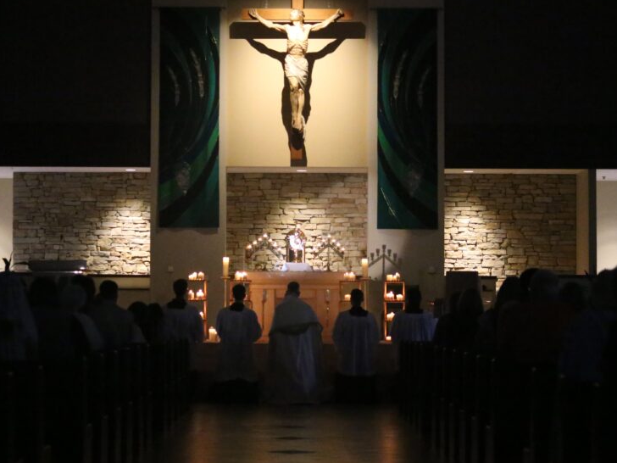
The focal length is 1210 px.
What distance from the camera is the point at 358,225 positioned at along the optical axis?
17.9m

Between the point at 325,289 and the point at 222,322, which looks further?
the point at 325,289

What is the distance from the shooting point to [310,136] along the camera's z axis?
17.2m

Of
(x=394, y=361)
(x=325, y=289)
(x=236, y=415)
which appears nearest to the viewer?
(x=236, y=415)

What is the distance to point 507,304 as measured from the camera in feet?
22.6

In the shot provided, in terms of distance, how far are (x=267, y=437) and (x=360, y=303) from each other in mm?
4043

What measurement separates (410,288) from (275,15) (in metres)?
4.17

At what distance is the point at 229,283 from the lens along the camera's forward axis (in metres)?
16.4

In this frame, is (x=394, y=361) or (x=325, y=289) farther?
(x=325, y=289)

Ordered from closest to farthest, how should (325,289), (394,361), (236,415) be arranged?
(236,415)
(394,361)
(325,289)

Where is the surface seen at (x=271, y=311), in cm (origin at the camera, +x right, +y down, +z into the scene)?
(-49, 106, 1600)

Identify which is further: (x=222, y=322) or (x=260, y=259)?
(x=260, y=259)

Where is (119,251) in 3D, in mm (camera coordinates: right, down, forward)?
(-2815, 296, 17964)

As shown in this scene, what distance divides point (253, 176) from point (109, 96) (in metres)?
2.49

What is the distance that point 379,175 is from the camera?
55.3 ft

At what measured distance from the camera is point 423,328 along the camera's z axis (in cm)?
1330

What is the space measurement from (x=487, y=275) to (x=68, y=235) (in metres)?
6.28

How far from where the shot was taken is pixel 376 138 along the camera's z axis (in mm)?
16855

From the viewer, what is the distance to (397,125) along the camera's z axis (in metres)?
16.9

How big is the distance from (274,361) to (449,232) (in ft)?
19.7

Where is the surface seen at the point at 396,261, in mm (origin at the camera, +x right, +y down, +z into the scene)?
(1210, 415, 16774)

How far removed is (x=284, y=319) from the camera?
42.3ft

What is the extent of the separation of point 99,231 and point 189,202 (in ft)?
6.34
